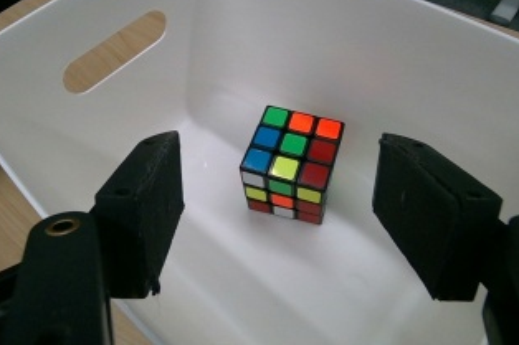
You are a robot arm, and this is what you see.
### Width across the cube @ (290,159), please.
Approximately 5.6 cm.

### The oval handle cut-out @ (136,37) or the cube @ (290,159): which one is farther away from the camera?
The oval handle cut-out is farther.

